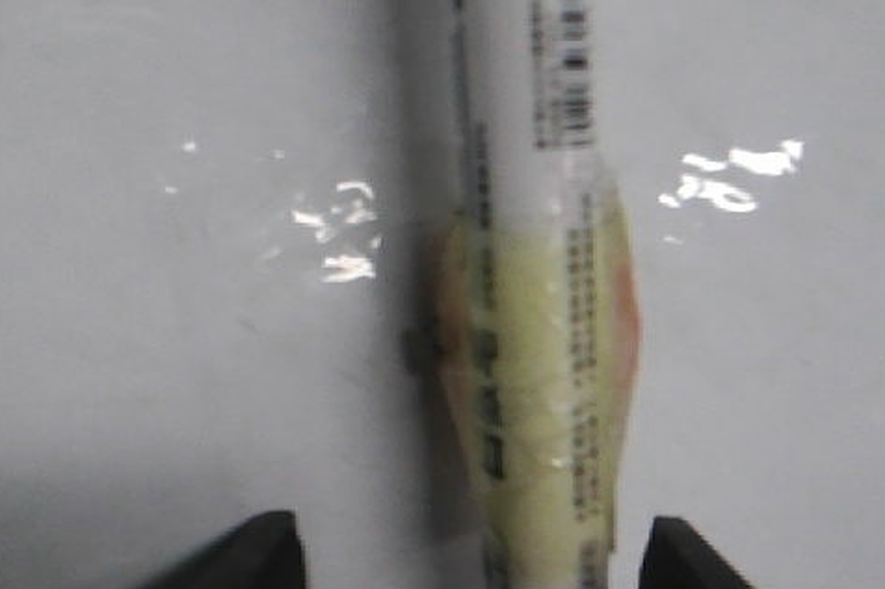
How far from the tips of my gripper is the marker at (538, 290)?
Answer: 0.040 m.
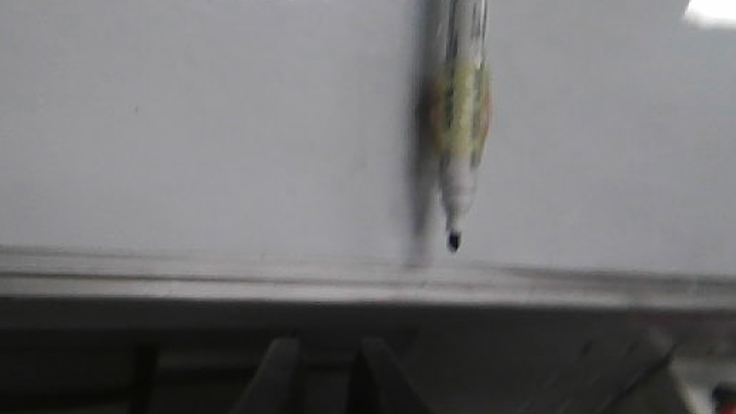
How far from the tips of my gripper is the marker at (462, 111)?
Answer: 0.194 m.
